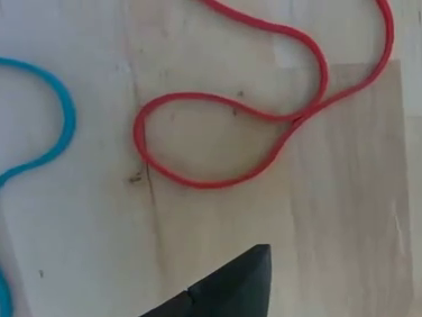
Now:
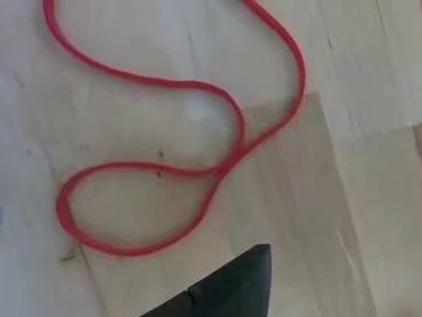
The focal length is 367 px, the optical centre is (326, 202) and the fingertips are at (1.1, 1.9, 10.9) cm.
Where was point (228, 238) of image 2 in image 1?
[290, 189]
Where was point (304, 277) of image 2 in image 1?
[352, 242]
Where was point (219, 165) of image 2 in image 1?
[293, 115]
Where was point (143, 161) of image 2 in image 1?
[221, 96]
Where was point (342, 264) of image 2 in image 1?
[391, 235]
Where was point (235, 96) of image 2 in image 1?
[323, 49]
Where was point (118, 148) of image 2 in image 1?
[202, 80]
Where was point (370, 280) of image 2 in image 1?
[414, 255]
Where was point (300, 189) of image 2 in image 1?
[365, 153]
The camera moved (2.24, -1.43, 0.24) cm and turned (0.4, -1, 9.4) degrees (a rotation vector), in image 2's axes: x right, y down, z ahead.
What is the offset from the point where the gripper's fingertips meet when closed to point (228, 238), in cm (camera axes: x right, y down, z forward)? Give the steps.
Match in image 1: (290, 189)
Lens distortion: small
With the camera's turn undone = (290, 189) rotated by (-0.4, 1, -9.4) degrees = (295, 197)
Parallax in x = 295 - 228 = 67 px
Pixels from centre = 295 - 326 = -31 px
Depth = (focal length · move right - pixels from centre · move ahead) / parallax = (367 · 2.24 - (-31) · 0.24) / 67 = (822.08 - (-7.44)) / 67 = 829.52 / 67 = 12.4 cm
Right of the camera = (x - centre x) · depth / focal length = (228 - 326) · 12.4 / 367 = -3.3 cm
Down from the camera = (y - centre y) · depth / focal length = (238 - 202) · 12.4 / 367 = 1.2 cm
Offset = (right, down, depth) - fingertips = (-3.3, 1.2, 12.4) - (1.1, 1.9, 10.9) = (-4.4, -0.7, 1.5) cm
Between the fingers? no
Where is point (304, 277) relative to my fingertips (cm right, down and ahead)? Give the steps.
Match in image 1: (352, 242)
Lens distortion: small
With the camera's turn undone = (352, 242) rotated by (-0.4, 1, -9.4) degrees = (365, 239)
Parallax in x = 365 - 304 = 61 px
Pixels from centre = 365 - 326 = 39 px
Depth = (focal length · move right - pixels from centre · move ahead) / parallax = (367 · 2.24 - 39 · 0.24) / 61 = (822.08 - 9.36) / 61 = 812.72 / 61 = 13.3 cm
Right of the camera = (x - centre x) · depth / focal length = (304 - 326) · 13.3 / 367 = -0.8 cm
Down from the camera = (y - centre y) · depth / focal length = (277 - 202) · 13.3 / 367 = 2.7 cm
Offset = (right, down, depth) - fingertips = (-0.8, 2.7, 13.3) - (1.1, 1.9, 10.9) = (-1.9, 0.8, 2.4) cm
Between the fingers? no
